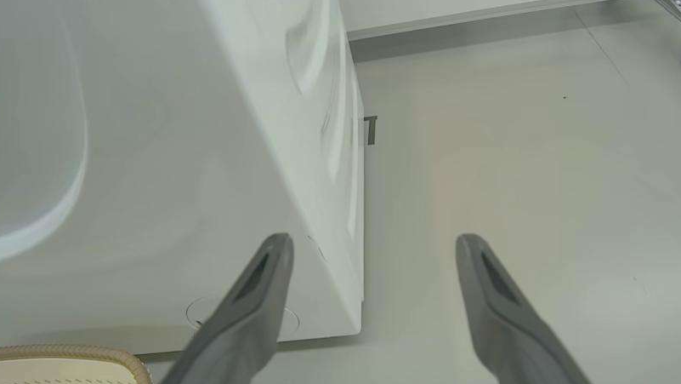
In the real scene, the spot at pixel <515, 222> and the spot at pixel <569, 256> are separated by 77 millimeters, point to point.
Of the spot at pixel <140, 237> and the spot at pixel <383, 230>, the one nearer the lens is the spot at pixel <140, 237>.
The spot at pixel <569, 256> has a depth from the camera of 463 millimeters.
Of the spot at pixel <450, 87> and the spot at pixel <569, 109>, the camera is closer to the spot at pixel <569, 109>.
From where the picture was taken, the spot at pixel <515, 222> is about 516 millimeters away.
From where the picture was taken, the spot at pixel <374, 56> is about 917 millimeters away.
